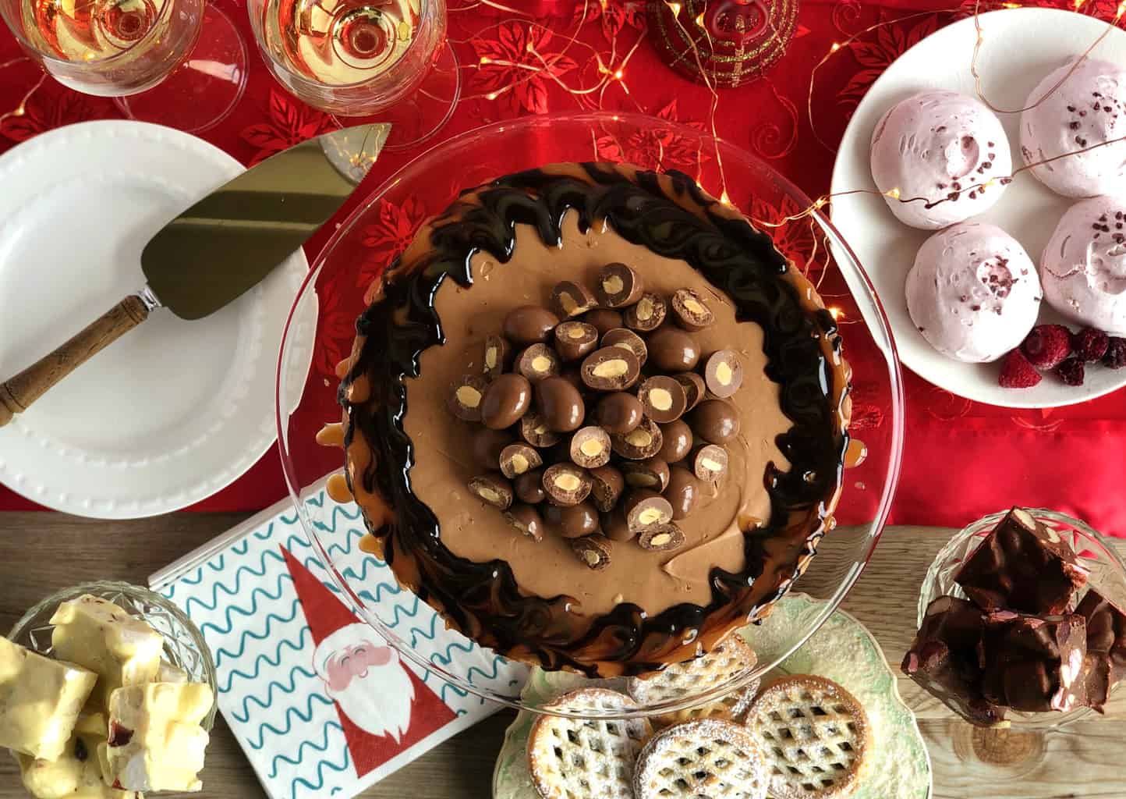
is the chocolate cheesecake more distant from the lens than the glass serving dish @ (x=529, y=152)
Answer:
No
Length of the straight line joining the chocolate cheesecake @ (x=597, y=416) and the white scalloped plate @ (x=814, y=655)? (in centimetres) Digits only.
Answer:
22.1
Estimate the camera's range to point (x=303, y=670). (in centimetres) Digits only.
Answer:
72.4
